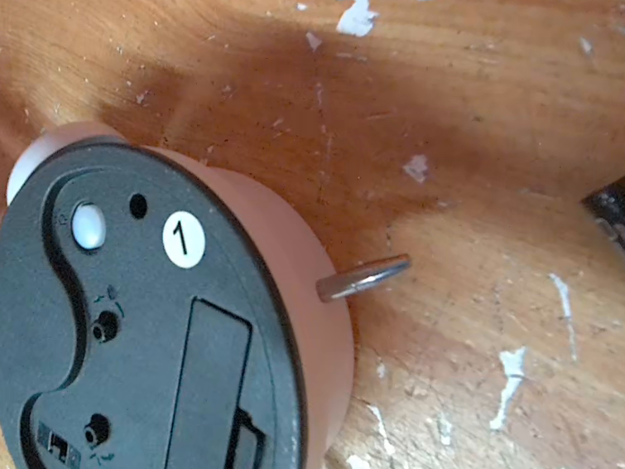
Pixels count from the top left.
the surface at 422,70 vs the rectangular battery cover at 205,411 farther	the surface at 422,70
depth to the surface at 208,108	7 inches
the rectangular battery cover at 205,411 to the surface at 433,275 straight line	3 inches
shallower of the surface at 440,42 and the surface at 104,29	the surface at 440,42
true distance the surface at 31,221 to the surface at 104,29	4 inches
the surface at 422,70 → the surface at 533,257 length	2 inches
